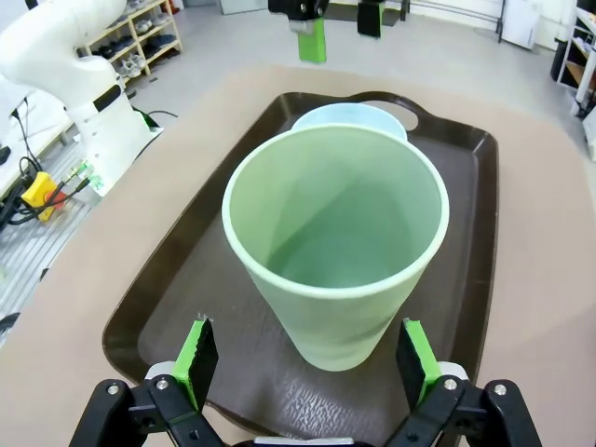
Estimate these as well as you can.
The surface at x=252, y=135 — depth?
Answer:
38.8 centimeters
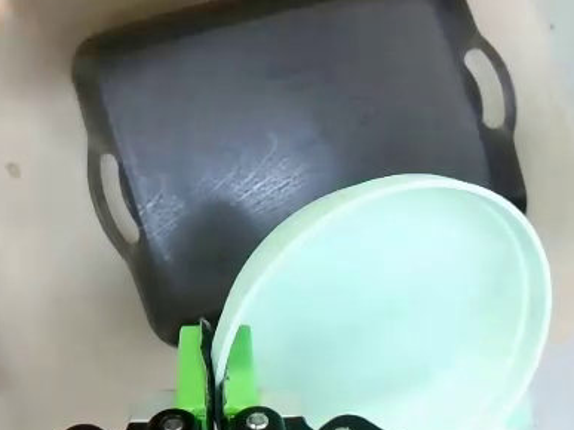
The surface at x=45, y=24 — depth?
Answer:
44.9 centimeters
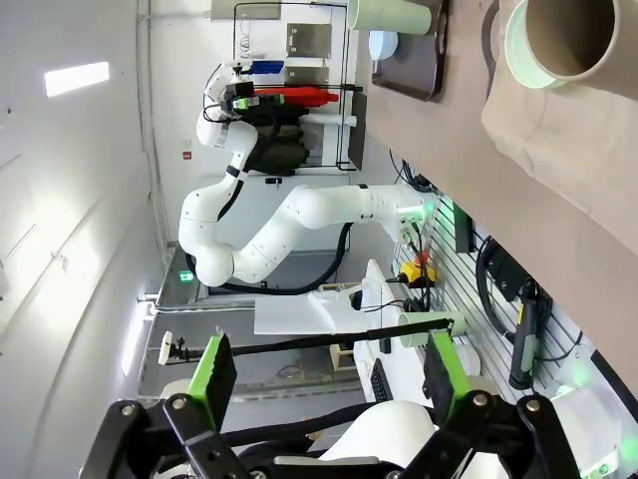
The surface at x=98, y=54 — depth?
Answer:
242.5 centimeters
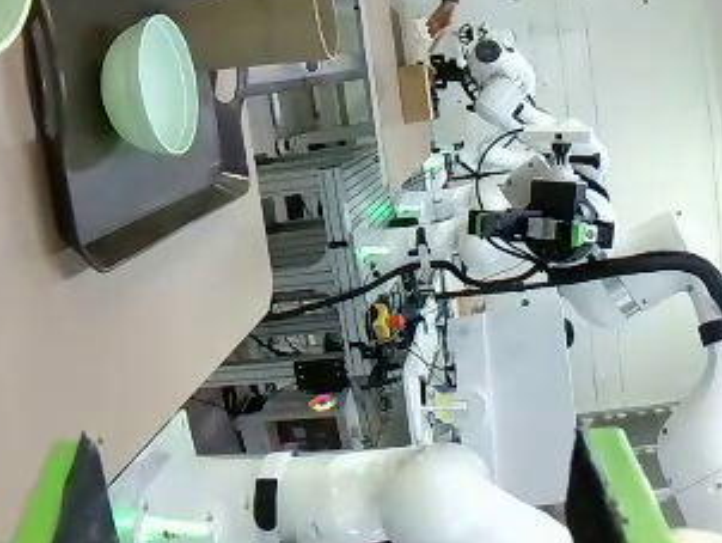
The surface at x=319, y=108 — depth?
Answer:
419.0 centimeters
